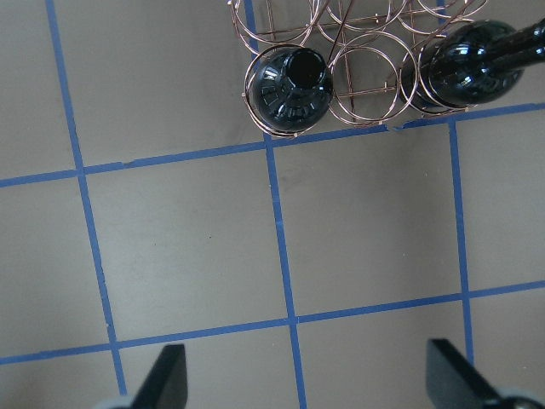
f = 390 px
1. Compute the depth of point column 117, row 247 in camera coordinates. Measure in centimeters. Use a full sentence.
The image puts point column 117, row 247 at a depth of 52.0 cm.
2. Tell me how far into the scene point column 289, row 364 sits, measured from the camera. Measure in centimeters. Use a full sentence.
The camera is separated from point column 289, row 364 by 54.5 cm.
3. Can you tell how far point column 207, row 388 is from the camera? Measure in centimeters. Use a full sentence.
From the lens, point column 207, row 388 is about 54.7 cm away.
4. From this vantage point, how far off is point column 438, row 211? Measure in centimeters. Use a full sentence.
Point column 438, row 211 is at a depth of 52.3 cm.
5. please estimate depth for point column 238, row 29
Measure in centimeters. Use a full sentence.
From the viewpoint of this photo, point column 238, row 29 is 47.7 cm away.
6. I'd like the distance from the camera to point column 365, row 13. Measure in centimeters. Use a full sentence.
As far as I can tell, point column 365, row 13 is 49.0 cm from the camera.
7. Can you tell how far point column 54, row 275 is from the camera? Measure in centimeters. Use a full sentence.
The estimated depth of point column 54, row 275 from the camera is 52.3 cm.
